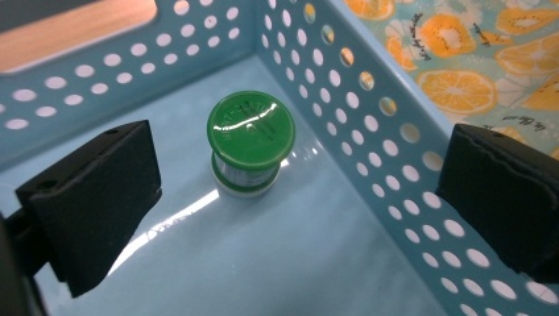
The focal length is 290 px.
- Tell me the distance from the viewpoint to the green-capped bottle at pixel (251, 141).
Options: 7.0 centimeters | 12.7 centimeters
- 12.7 centimeters
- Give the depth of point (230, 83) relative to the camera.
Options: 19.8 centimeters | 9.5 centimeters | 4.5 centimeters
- 19.8 centimeters
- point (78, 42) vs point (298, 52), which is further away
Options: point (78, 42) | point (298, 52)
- point (78, 42)
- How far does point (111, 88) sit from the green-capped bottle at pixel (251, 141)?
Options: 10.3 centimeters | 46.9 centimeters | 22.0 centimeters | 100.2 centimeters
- 10.3 centimeters
